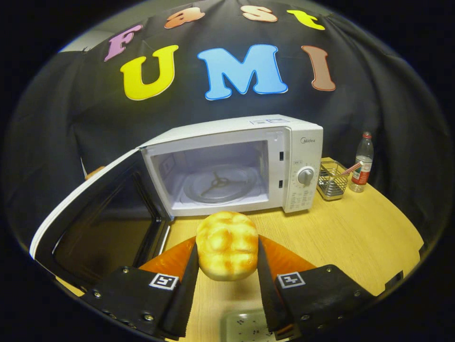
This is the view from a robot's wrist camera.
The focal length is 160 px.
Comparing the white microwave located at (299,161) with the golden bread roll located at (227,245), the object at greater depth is the white microwave.
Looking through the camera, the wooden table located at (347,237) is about 24.4 cm away.
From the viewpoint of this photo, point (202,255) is 10.9 cm away.
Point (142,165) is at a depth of 29.8 cm.
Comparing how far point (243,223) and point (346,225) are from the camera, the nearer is point (243,223).
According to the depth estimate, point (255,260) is 10.6 cm from the camera.
